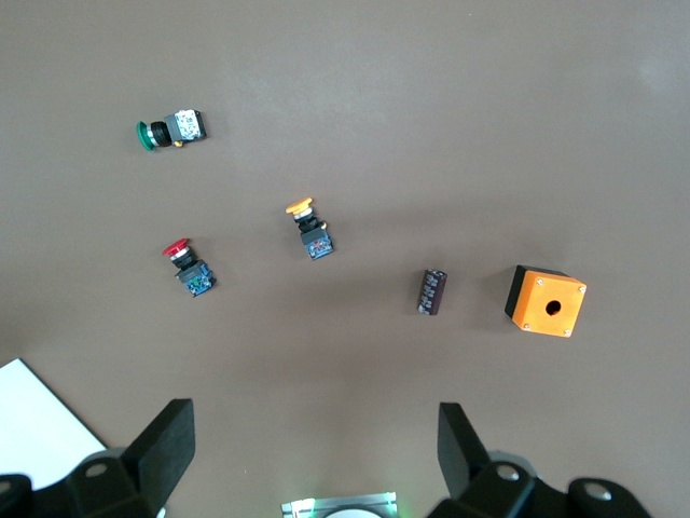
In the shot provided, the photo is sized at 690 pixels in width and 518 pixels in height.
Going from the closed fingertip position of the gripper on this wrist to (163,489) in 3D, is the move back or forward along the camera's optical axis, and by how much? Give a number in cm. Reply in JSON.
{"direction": "back", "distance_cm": 4.1}

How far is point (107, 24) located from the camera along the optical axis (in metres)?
0.52

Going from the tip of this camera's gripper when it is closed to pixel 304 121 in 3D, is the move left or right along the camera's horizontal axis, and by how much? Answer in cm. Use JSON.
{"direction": "left", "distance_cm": 4.7}

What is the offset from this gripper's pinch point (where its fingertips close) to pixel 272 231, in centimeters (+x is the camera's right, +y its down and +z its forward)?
(-9.6, -10.1, 43.0)

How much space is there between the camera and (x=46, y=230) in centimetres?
59.0

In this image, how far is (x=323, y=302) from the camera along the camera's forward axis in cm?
62.2

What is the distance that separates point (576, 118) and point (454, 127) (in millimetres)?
165

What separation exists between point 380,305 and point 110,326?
0.41m

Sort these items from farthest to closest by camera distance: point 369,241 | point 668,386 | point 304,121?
point 668,386
point 369,241
point 304,121

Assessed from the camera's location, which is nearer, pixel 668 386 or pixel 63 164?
pixel 63 164

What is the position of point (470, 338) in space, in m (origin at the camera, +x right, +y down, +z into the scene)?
(0.188, 0.119, 0.639)

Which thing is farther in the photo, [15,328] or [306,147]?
[15,328]

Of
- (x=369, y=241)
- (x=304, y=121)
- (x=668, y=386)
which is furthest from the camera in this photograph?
(x=668, y=386)

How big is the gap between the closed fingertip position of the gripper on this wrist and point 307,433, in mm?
564

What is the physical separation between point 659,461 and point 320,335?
614mm

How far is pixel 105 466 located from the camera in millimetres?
115

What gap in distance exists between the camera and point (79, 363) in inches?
25.34

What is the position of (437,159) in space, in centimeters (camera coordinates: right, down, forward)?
(12.2, -13.8, 56.9)

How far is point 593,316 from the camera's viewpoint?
2.071ft

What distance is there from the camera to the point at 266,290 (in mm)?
616

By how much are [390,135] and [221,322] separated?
1.202 feet

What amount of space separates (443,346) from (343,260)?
20.7cm

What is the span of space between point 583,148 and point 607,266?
178mm

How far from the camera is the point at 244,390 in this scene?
65.8cm

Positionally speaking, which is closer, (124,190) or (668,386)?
(124,190)

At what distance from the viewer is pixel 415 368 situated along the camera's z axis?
65.1cm

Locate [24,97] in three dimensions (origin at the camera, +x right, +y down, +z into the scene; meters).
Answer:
(-0.426, -0.215, 0.545)
